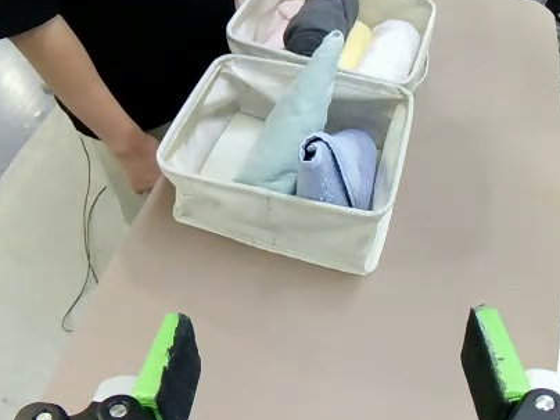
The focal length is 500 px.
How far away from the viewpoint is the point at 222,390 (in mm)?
552

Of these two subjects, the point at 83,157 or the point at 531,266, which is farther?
the point at 83,157

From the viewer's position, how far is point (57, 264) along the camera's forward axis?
1.585 metres

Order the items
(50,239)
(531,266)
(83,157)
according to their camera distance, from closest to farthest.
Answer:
1. (531,266)
2. (50,239)
3. (83,157)

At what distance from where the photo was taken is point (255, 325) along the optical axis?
1.955 feet

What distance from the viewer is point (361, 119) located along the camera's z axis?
698mm

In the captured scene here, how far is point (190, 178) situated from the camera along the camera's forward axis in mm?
564

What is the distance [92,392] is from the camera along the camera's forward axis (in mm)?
541

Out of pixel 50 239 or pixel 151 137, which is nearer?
pixel 151 137

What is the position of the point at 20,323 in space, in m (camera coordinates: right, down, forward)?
(-0.851, 0.374, 1.466)

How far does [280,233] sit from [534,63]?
65.1 cm

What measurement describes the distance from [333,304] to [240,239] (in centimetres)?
14.4

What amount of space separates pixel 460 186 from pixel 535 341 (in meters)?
0.254

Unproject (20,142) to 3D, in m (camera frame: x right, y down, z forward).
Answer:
(-1.076, -0.267, 1.875)

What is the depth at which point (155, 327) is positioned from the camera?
588mm

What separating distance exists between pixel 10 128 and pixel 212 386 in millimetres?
1818

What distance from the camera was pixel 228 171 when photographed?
708 mm

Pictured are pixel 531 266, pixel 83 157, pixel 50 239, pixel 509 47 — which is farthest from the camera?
pixel 83 157

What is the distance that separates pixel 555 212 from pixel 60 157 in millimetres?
1727

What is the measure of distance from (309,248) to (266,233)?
2.20 inches

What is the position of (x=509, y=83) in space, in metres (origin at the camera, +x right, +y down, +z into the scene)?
(0.421, -0.232, 0.840)

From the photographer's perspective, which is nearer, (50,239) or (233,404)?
(233,404)

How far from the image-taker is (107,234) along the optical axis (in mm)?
1650
